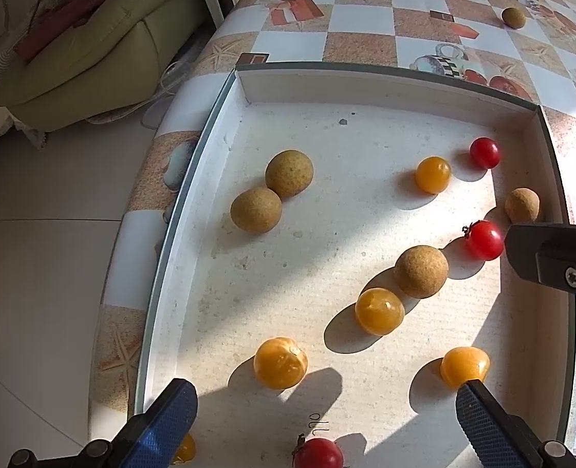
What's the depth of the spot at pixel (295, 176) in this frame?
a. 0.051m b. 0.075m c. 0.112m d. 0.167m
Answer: d
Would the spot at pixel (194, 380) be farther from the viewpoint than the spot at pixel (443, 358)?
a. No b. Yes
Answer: b
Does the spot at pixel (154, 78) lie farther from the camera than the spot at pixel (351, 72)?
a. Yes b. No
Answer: a
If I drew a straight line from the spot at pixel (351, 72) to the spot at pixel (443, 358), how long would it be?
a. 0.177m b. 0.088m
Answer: a
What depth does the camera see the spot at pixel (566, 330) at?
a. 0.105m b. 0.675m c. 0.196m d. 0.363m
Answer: a
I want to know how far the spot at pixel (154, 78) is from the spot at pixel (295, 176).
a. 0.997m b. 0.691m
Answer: a
